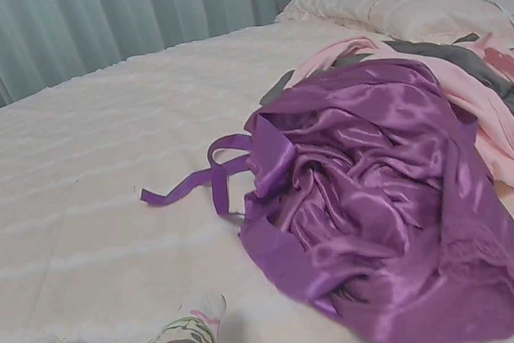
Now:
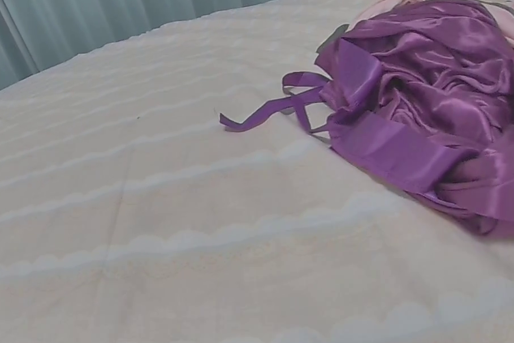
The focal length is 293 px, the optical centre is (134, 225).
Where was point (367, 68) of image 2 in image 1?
[279, 152]
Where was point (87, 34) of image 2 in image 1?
[57, 63]
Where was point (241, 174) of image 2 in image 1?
[148, 261]
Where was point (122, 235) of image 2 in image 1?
[39, 319]
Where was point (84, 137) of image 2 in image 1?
[28, 198]
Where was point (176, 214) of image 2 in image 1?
[85, 302]
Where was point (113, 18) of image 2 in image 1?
[82, 48]
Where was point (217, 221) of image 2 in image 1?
[117, 314]
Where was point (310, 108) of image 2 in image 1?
[233, 179]
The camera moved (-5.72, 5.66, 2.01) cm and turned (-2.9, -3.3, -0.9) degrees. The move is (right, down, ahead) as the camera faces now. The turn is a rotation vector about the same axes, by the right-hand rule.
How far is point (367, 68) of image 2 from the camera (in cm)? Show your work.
Same point in image 1: (279, 152)
Lens distortion: too large to triangulate
Depth by eye: about 16.8 cm
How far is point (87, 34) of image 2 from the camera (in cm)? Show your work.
Same point in image 1: (57, 63)
Lens distortion: too large to triangulate
Depth by eye: about 120.2 cm
